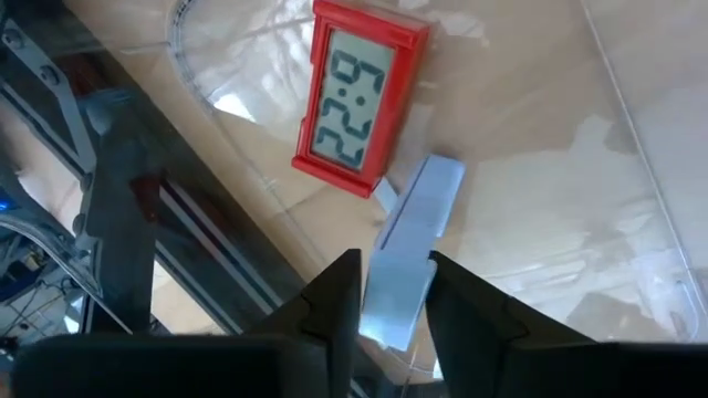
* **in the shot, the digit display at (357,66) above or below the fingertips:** Above.
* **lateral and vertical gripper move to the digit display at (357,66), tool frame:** 0.010 meters to the left, 0.057 meters up.
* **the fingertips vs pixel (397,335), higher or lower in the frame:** Higher.
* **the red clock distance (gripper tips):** 0.071 meters.
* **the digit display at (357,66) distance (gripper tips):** 0.065 meters.
